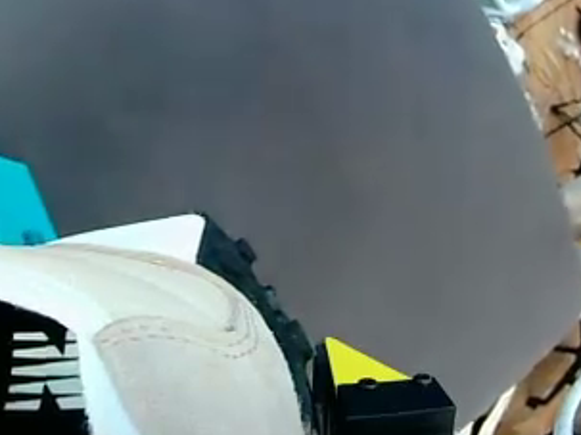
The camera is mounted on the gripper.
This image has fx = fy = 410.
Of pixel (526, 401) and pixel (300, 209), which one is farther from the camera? pixel (526, 401)
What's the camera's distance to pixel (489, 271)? 20.1 in
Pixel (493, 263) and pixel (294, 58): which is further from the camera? pixel (493, 263)
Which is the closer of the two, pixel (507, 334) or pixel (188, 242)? pixel (188, 242)
